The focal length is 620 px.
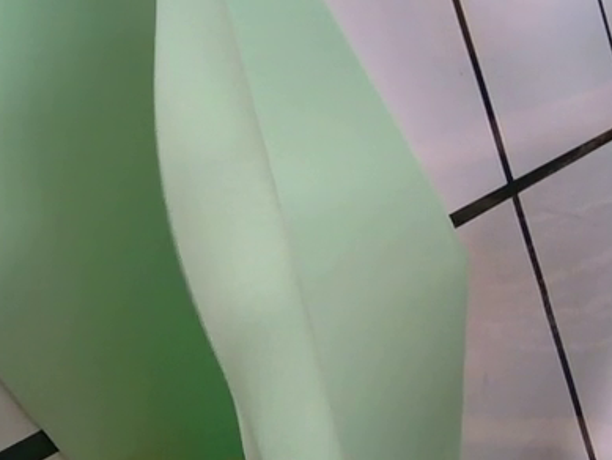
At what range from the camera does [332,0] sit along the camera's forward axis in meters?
0.144

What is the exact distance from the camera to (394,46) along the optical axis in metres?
0.156

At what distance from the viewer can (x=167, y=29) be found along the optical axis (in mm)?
108

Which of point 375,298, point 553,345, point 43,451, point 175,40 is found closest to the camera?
point 43,451

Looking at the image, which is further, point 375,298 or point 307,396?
point 375,298

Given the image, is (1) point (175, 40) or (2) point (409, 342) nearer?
(1) point (175, 40)

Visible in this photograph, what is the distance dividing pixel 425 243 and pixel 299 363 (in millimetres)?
52

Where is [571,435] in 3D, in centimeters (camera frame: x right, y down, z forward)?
(7.8, 6.0, 18.5)

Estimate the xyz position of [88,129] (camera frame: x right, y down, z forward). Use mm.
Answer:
(-34, -16, 96)

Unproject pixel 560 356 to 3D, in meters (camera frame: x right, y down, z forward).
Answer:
(0.075, 0.038, 0.188)

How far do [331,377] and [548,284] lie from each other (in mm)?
95

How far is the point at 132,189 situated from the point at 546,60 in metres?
0.161

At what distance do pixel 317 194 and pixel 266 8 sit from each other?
3.9 cm

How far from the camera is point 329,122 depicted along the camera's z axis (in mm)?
136

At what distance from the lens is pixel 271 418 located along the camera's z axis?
0.347ft

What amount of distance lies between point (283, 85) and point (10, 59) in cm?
5.5

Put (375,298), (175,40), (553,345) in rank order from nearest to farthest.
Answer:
(175,40) → (375,298) → (553,345)

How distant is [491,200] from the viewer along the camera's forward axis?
0.175 metres

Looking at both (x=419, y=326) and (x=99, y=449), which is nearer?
(x=99, y=449)

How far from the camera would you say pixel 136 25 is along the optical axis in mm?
105

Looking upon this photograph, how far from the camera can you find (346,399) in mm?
125

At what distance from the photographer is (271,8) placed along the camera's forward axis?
130 mm
